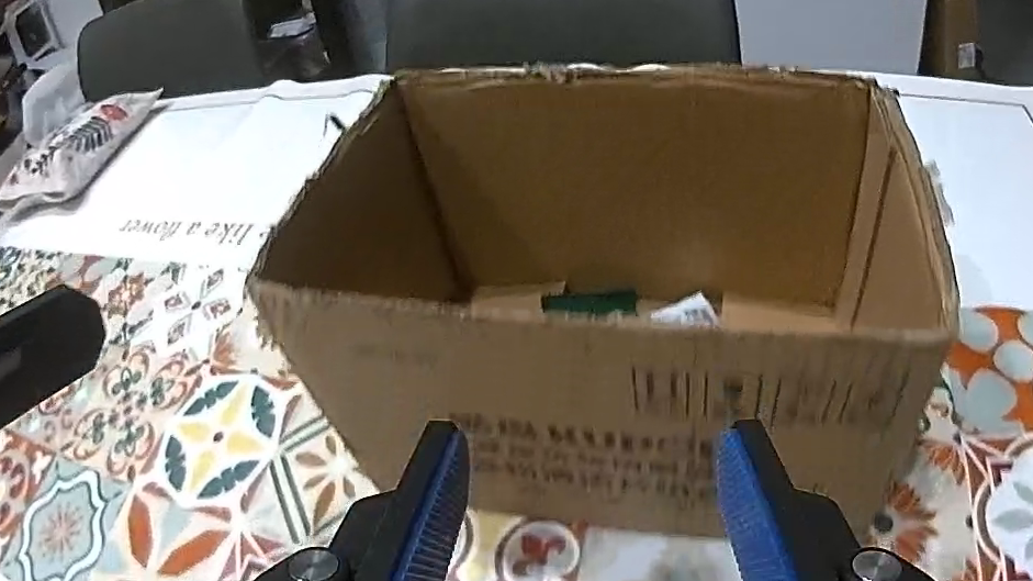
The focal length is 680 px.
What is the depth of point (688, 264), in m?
0.359
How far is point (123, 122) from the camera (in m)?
0.660
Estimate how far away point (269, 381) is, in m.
0.380
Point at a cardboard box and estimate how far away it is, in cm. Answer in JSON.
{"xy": [470, 196], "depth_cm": 35.5}
